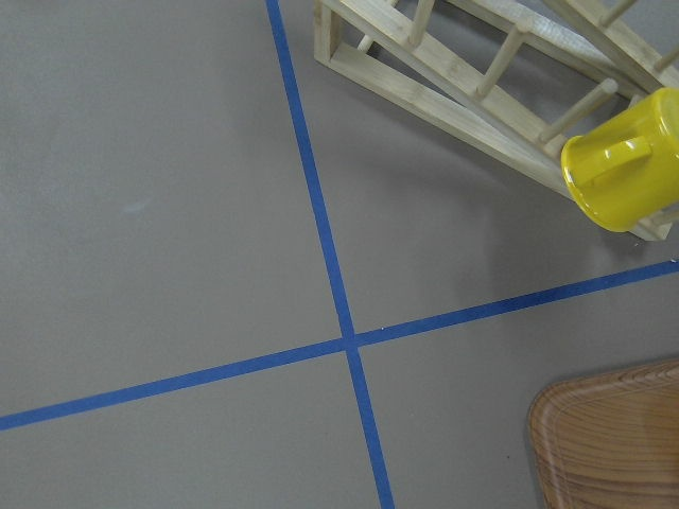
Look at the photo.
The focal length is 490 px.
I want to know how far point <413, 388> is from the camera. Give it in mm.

Around 377 millimetres.

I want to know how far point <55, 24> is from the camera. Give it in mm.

Around 408 millimetres.

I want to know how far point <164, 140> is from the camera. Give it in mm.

Around 398 millimetres.

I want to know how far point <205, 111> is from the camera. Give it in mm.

Around 401 millimetres.

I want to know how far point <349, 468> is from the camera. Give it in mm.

Around 370 millimetres.

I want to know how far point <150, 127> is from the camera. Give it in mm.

Around 399 millimetres.

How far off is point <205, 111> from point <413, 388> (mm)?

About 276 millimetres apart.

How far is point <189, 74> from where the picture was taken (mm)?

I'd say 404 millimetres.

